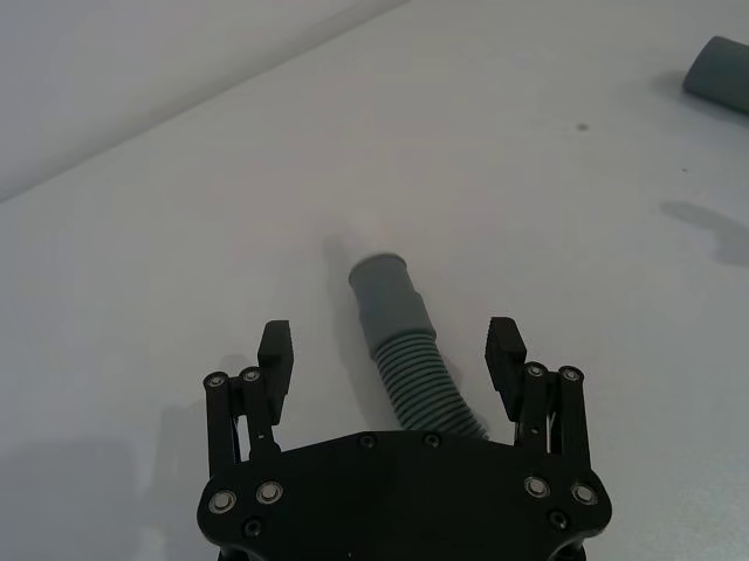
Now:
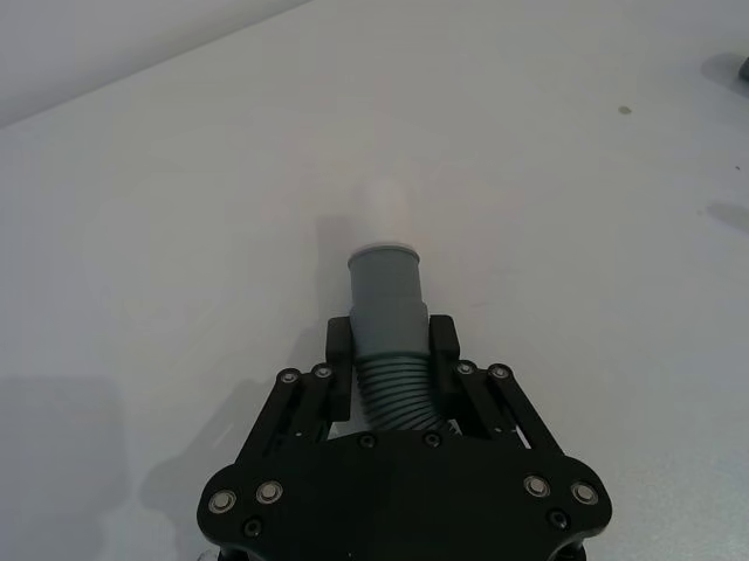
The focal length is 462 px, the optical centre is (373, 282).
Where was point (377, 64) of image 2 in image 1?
[361, 110]
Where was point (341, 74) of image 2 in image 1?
[329, 121]
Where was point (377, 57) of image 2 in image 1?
[360, 104]
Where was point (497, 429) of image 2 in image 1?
on the gripper
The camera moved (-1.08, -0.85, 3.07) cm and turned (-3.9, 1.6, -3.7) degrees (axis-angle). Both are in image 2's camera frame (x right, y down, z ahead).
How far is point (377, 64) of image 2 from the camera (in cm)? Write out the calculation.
In image 1: (361, 110)
Lens distortion: small
Without the rotation = (361, 110) rotated by (3.9, -1.6, 3.7) degrees = (360, 72)
Parallax in x = 360 - 377 = -17 px
Pixels from centre = 360 - 373 = -13 px
Depth = (focal length * move right - pixels from centre * move ahead) / parallax = (462 * (-1.08) - (-13) * 3.07) / (-17) = (-498.96 - (-39.91)) / (-17) = -459.05 / (-17) = 27.0 cm
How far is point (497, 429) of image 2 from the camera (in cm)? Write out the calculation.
In image 1: it moves with the camera, so can't triangulate
Estimated depth ≈ 12.2 cm
